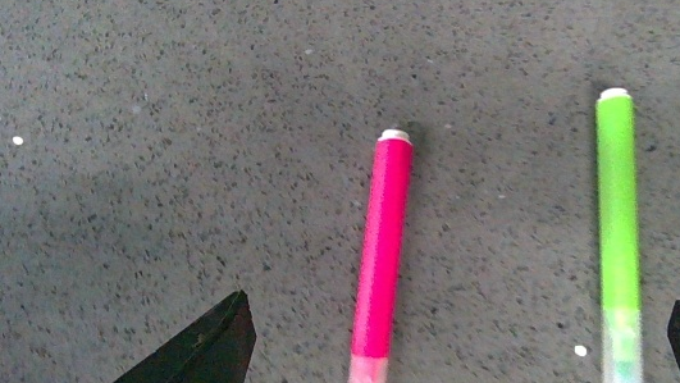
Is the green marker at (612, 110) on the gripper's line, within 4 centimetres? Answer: nope
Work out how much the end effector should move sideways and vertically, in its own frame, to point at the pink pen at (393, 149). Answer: Move 1.5 centimetres to the left and 2.3 centimetres down.
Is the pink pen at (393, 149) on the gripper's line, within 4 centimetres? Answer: yep
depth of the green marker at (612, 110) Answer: I'd say 22.0 centimetres.
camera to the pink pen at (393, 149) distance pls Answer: 21.8 centimetres.
